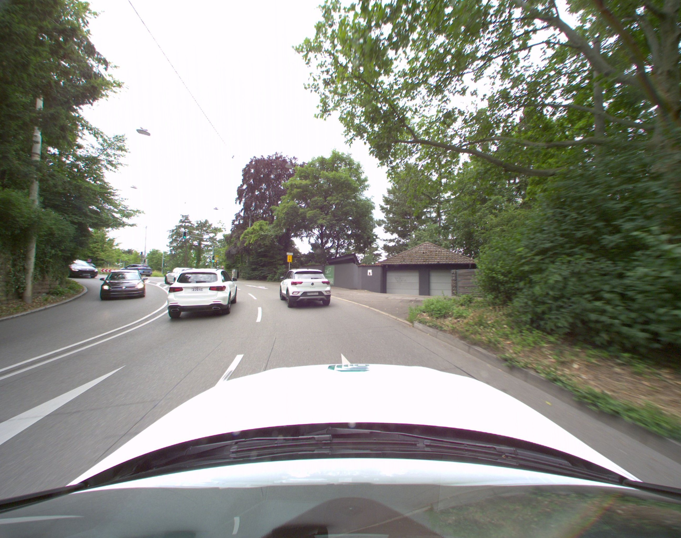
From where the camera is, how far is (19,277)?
10232 mm

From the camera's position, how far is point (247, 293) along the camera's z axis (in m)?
15.8

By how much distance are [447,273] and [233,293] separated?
48.0ft

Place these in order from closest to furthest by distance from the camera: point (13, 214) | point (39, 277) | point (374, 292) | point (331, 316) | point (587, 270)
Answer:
point (587, 270)
point (331, 316)
point (13, 214)
point (39, 277)
point (374, 292)

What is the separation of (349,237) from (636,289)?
30845 mm

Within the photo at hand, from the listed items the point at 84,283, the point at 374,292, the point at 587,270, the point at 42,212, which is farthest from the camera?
the point at 84,283

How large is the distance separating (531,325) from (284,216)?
66.6 feet

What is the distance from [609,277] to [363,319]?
5462 mm

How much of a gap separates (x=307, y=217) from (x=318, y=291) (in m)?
12.8

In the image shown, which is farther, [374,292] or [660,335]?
[374,292]

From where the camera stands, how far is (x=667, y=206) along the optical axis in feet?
9.78

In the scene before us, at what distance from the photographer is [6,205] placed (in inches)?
359

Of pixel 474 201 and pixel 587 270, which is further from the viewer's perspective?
pixel 474 201

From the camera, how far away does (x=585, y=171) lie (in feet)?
12.0

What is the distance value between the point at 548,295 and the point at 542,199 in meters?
1.61

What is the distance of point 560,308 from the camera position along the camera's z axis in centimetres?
353

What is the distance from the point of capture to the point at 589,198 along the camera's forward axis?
362 cm

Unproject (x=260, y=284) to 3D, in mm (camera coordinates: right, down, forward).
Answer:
(-8435, 1631, 25382)

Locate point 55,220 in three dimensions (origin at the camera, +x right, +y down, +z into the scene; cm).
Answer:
(-1218, -195, 1070)

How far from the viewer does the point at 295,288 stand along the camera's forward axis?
9.60 meters

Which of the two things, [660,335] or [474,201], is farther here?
[474,201]

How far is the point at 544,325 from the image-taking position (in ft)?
14.6

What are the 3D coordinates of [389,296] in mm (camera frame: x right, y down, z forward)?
(2506, 1641, 14465)
